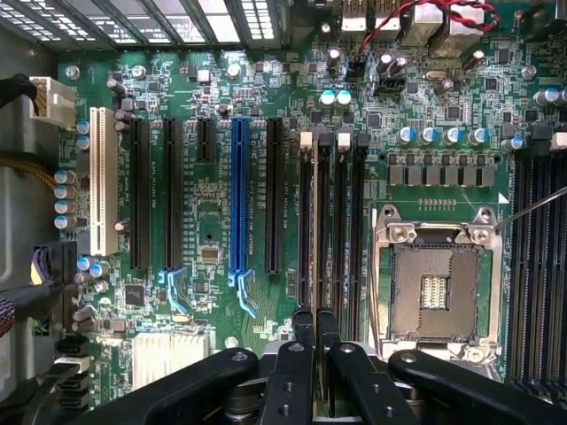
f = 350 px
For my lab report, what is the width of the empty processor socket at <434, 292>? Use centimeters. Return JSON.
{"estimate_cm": 4.8}
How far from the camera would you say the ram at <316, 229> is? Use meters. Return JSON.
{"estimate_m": 0.203}
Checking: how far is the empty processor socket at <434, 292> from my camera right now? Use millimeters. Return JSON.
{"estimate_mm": 205}
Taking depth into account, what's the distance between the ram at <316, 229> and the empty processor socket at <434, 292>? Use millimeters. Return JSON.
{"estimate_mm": 80}
